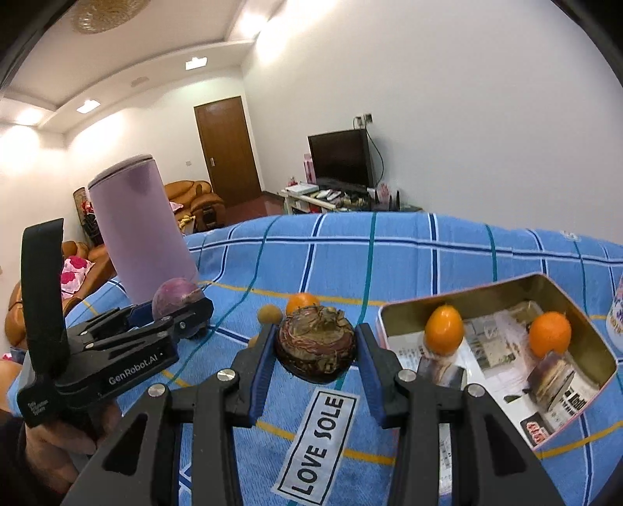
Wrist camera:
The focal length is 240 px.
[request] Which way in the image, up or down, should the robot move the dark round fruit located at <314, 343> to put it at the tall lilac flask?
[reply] Up.
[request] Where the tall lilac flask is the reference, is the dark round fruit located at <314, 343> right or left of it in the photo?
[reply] Right.
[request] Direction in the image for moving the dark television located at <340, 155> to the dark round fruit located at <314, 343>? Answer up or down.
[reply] Down.
